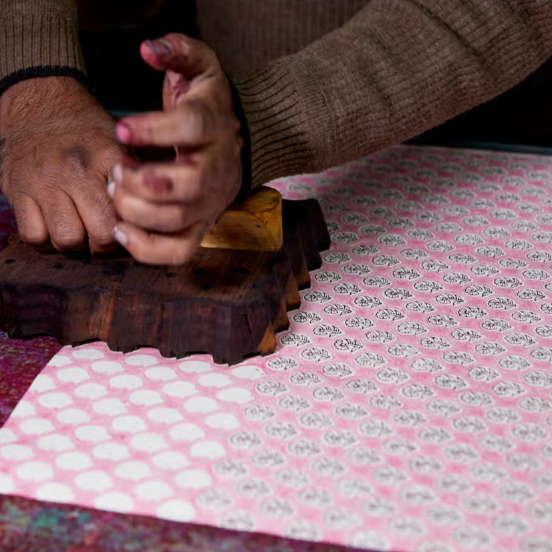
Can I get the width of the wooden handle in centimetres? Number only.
4.1
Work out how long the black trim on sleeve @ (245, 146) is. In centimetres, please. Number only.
9.1
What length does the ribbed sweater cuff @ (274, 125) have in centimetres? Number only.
8.4
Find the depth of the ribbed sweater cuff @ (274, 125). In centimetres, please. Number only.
95.7
